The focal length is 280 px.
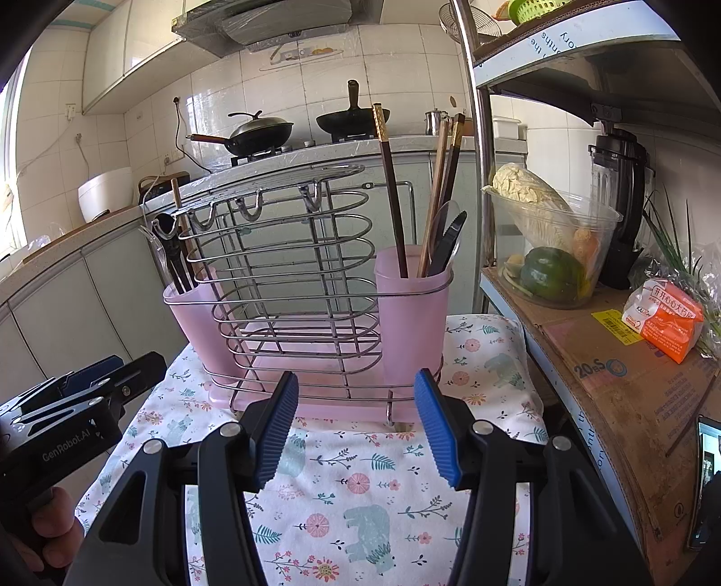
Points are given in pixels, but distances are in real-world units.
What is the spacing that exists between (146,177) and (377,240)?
114.9cm

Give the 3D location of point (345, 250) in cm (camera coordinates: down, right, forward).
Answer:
(-19.5, -4.8, 96.6)

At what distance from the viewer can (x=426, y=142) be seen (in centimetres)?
76.9

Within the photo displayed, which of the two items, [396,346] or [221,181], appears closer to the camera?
[396,346]

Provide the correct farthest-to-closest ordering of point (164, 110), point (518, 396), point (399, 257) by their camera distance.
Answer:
point (164, 110) > point (518, 396) > point (399, 257)

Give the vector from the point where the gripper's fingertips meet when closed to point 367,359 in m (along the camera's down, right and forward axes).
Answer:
(0.022, 0.008, 0.172)

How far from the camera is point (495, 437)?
6.9cm

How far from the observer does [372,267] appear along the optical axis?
1004 millimetres

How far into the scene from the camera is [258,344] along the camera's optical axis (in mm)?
346

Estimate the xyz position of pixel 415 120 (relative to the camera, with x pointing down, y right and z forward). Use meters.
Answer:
(-0.956, 0.292, 1.180)

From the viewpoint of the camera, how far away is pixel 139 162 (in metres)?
1.18

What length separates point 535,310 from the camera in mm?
348

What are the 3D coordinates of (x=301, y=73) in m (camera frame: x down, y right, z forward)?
(-1.207, -0.297, 1.039)

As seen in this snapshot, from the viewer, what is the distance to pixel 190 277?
0.26 meters

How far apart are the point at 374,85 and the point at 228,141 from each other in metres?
0.78

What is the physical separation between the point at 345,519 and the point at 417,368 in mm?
146

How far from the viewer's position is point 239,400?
27.5 cm

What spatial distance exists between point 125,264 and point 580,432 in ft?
4.31

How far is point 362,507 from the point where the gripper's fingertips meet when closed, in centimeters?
14.7

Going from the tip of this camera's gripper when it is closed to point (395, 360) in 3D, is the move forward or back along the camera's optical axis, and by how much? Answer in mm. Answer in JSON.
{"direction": "forward", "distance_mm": 97}

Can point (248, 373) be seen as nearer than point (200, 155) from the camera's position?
Yes

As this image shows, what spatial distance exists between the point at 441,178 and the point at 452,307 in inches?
38.02

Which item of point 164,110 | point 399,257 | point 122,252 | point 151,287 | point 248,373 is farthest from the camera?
point 164,110

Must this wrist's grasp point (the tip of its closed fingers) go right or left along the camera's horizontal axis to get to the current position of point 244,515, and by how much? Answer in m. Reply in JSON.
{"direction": "left", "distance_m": 0.028}

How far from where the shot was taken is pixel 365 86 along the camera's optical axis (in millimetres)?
1090

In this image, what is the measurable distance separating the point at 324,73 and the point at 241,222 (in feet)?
3.07
